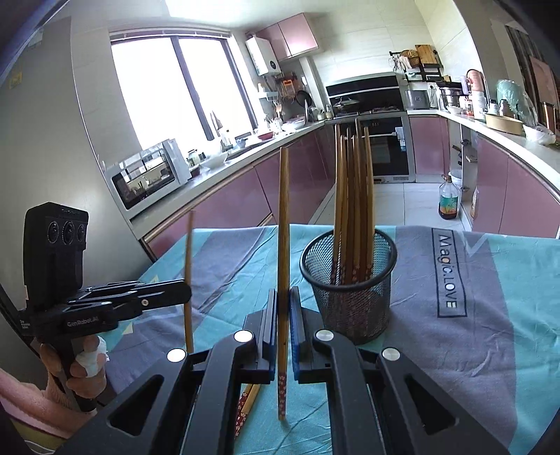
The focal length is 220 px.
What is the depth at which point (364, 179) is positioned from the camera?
0.201m

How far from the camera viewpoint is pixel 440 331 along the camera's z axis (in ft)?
0.559

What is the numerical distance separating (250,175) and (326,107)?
1.940 metres

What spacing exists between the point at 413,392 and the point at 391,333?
0.569ft

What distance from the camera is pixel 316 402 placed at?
0.163 meters

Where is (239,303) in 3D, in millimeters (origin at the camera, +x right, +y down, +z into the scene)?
(-63, 94, 313)

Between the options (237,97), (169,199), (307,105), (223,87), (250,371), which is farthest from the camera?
(307,105)

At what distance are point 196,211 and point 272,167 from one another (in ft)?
2.150

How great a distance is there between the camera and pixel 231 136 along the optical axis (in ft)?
5.379

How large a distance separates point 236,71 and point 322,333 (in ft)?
8.918

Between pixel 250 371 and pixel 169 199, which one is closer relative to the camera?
pixel 250 371

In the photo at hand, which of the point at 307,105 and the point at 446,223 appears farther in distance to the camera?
the point at 307,105

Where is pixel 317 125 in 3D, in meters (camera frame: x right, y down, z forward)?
(0.364, -1.190, 1.933)

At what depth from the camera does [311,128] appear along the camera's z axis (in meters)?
1.815

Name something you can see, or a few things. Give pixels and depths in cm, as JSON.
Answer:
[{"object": "holder", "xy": [364, 308], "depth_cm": 17.3}, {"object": "oil bottle", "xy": [447, 200], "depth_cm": 126.8}]

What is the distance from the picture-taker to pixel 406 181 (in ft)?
6.587

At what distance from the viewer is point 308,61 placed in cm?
201.5

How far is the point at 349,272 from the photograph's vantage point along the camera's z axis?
0.210 meters
